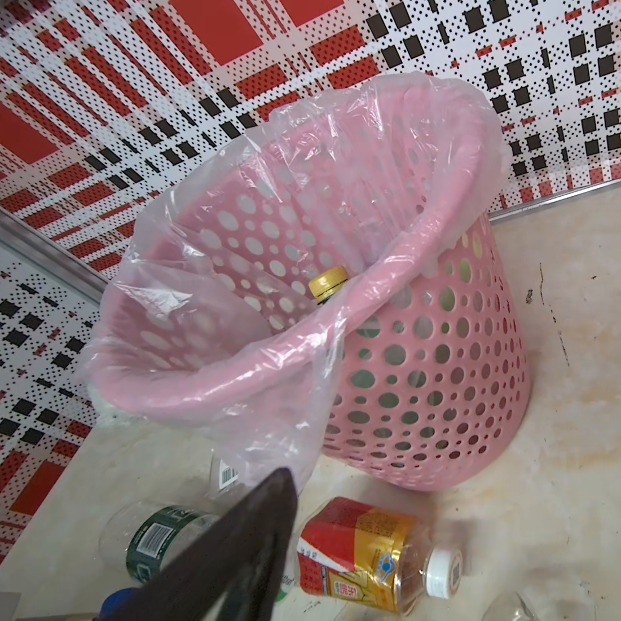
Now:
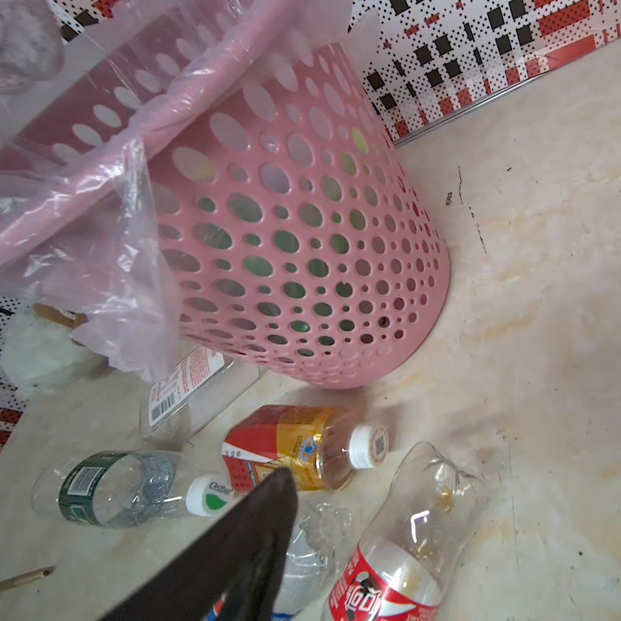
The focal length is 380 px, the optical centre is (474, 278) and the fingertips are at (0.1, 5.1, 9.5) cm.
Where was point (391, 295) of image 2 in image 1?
[485, 415]
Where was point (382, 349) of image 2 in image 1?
[464, 463]
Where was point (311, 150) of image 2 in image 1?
[455, 297]
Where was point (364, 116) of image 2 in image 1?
[492, 250]
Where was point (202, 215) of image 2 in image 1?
[359, 363]
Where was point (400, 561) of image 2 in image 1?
out of view
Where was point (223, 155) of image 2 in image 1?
[390, 313]
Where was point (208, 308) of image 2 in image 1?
[333, 431]
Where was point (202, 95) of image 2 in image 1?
[400, 279]
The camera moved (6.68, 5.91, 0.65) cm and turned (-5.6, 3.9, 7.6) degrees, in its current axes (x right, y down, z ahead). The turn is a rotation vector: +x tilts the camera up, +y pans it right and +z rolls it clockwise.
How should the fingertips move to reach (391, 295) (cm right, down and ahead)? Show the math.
Same point in image 1: (485, 415)
Lens distortion: small
Corrected for the turn = (485, 415) rotated by (5.6, -3.9, -7.6) degrees = (474, 373)
Disparity in x = 474 - 391 = 83 px
Pixels from centre = 474 - 474 = 0 px
Depth = (focal length · move right - pixels from centre · move ahead) / disparity = (380 · 6.68 - 0 · 0.65) / 83 = (2538.4 - 0) / 83 = 2538.4 / 83 = 30.6 cm
Right of the camera = (x - centre x) · depth / focal length = (391 - 474) · 30.6 / 380 = -6.7 cm
Down from the camera = (y - centre y) · depth / focal length = (295 - 278) · 30.6 / 380 = 1.4 cm
From the fingertips = (right, down, depth) - fingertips = (-6.7, 1.4, 30.6) - (0.1, 5.1, 9.5) = (-6.8, -3.7, 21.1) cm
Would the fingertips close on that exact spot? no
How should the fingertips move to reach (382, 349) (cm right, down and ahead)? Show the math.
Same point in image 1: (464, 463)
Lens distortion: small
Corrected for the turn = (464, 463) rotated by (5.6, -3.9, -7.6) degrees = (460, 421)
Disparity in x = 460 - 382 = 78 px
Pixels from centre = 460 - 474 = -14 px
Depth = (focal length · move right - pixels from centre · move ahead) / disparity = (380 · 6.68 - (-14) · 0.65) / 78 = (2538.4 - (-9.1)) / 78 = 2547.5 / 78 = 32.7 cm
Right of the camera ≈ -7.9 cm
Down from the camera ≈ 5.7 cm
From the fingertips = (right, down, depth) - fingertips = (-7.9, 5.7, 32.7) - (0.1, 5.1, 9.5) = (-8.0, 0.6, 23.2) cm
Would the fingertips close on that exact spot? no
